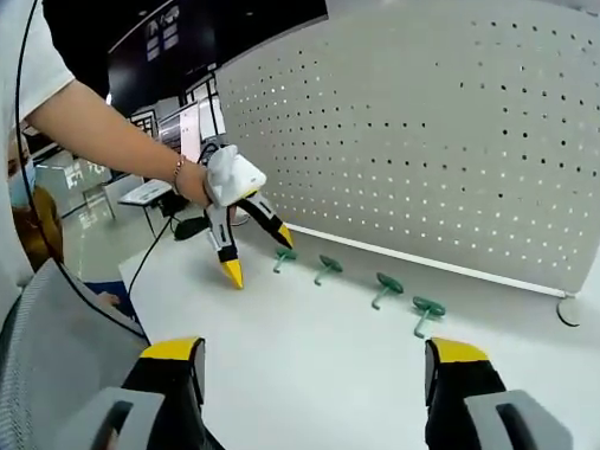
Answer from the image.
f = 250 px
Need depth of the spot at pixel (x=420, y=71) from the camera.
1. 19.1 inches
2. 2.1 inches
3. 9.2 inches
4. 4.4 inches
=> 3
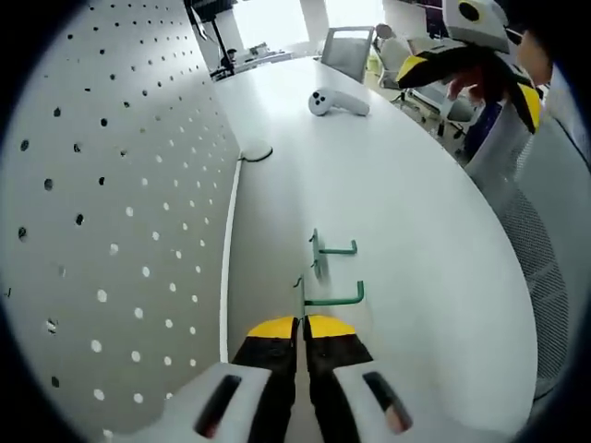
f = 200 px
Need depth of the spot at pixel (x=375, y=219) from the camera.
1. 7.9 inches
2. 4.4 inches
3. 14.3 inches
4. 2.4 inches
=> 1
